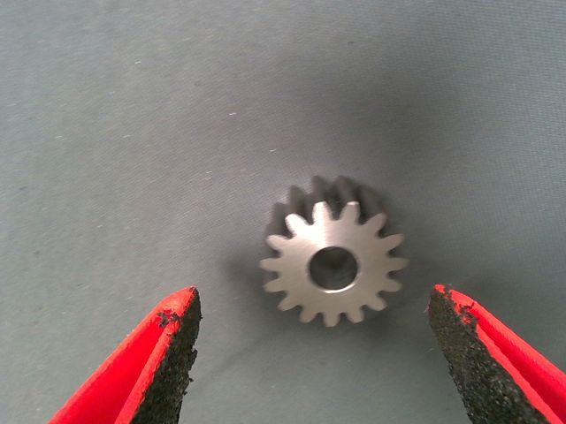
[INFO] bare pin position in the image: no bare pin visible
